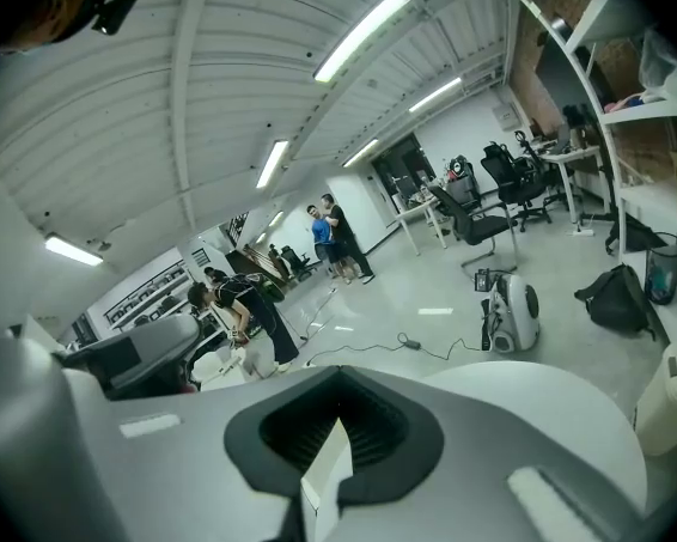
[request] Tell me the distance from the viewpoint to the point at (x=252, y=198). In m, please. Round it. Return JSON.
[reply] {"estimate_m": 3.8}
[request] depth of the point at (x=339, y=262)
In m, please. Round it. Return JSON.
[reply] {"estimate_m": 3.3}
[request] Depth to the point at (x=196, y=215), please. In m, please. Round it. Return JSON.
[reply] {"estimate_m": 3.0}
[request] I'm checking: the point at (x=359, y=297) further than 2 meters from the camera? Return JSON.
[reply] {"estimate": true}
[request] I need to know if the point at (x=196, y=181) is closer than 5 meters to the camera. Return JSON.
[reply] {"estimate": true}
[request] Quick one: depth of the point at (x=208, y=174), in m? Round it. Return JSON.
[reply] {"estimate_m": 2.2}
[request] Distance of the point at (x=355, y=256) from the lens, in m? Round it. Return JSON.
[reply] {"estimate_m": 2.9}
